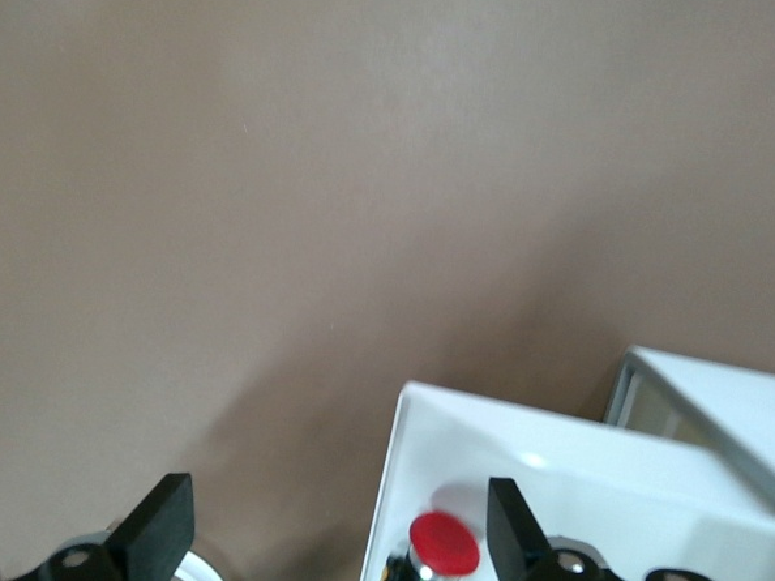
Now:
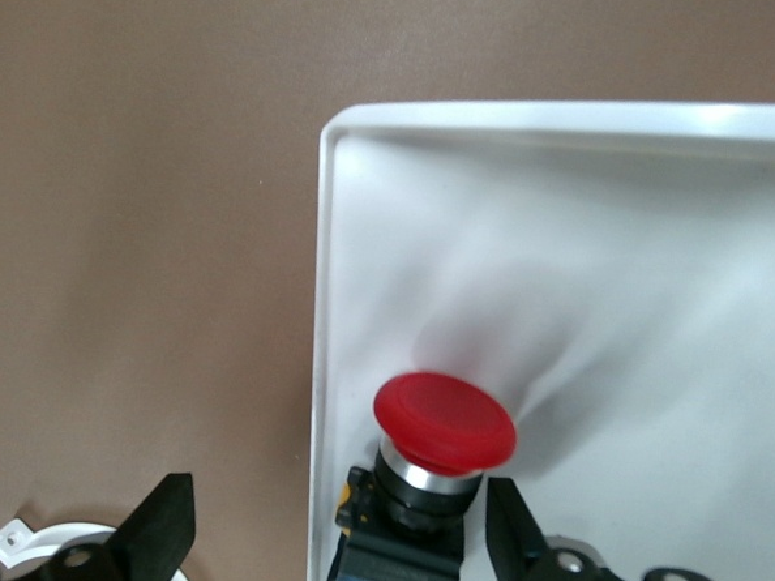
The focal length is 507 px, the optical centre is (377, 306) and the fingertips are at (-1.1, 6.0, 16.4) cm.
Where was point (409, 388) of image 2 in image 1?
[428, 522]
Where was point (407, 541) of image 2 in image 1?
out of view
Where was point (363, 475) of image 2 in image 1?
[395, 562]
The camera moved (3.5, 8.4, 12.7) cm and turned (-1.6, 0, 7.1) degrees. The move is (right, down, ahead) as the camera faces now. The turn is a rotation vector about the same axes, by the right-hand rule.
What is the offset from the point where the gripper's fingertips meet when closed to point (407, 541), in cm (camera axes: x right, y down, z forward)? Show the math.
Same point in image 1: out of view, so can't triangulate
Depth: about 14.5 cm
Right of the camera = (x - centre x) * depth / focal length = (407 - 377) * 14.5 / 507 = 0.9 cm
Down from the camera = (y - centre y) * depth / focal length = (541 - 306) * 14.5 / 507 = 6.7 cm
Offset = (right, down, depth) - fingertips = (0.9, 6.7, 14.5) - (-1.1, 6.0, 16.4) = (2.0, 0.7, -1.9) cm
Would the fingertips close on that exact spot? yes
